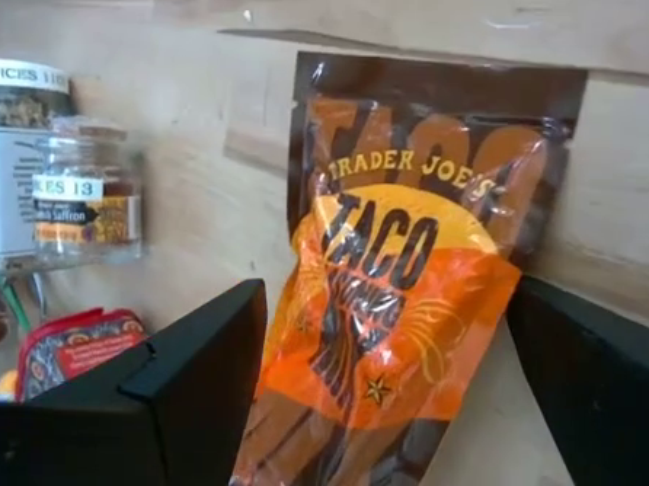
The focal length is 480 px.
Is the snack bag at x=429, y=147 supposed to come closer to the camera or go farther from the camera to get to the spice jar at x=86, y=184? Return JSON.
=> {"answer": "farther"}
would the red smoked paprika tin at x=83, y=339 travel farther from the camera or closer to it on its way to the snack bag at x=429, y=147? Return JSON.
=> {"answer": "closer"}
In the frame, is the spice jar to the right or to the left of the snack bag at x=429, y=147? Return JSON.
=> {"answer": "left"}
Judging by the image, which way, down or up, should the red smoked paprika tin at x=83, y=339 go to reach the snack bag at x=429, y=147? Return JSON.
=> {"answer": "up"}
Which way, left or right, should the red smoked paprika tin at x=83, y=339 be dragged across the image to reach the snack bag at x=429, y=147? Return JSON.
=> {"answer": "right"}
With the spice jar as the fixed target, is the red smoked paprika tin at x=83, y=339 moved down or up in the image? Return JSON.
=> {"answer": "up"}
